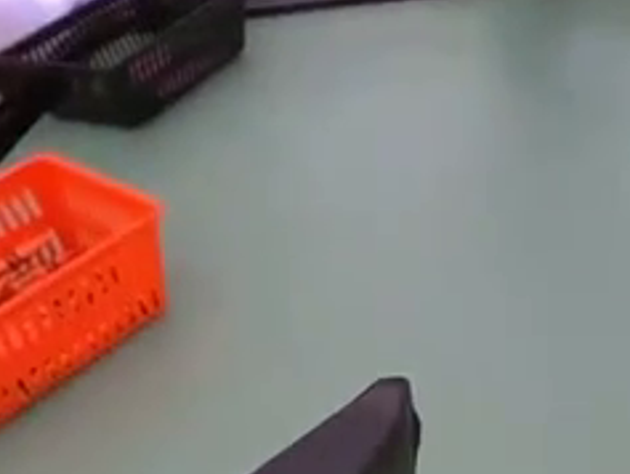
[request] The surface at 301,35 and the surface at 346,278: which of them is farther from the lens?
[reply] the surface at 301,35
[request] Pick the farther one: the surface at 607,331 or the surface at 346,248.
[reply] the surface at 346,248
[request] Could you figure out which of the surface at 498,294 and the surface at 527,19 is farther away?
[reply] the surface at 527,19
